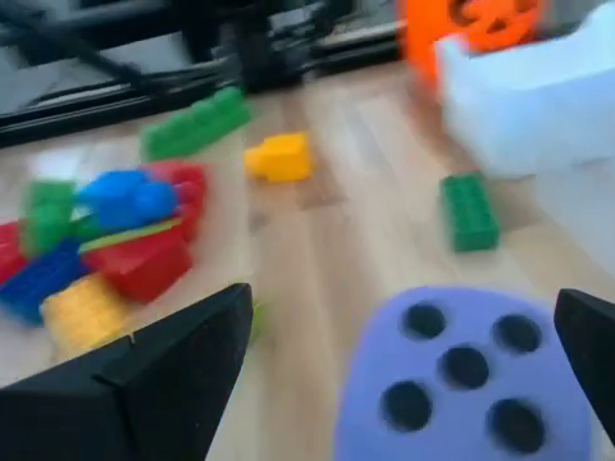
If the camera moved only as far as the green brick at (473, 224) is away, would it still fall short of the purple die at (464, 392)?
No
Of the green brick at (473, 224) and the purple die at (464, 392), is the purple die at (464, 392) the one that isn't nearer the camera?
No
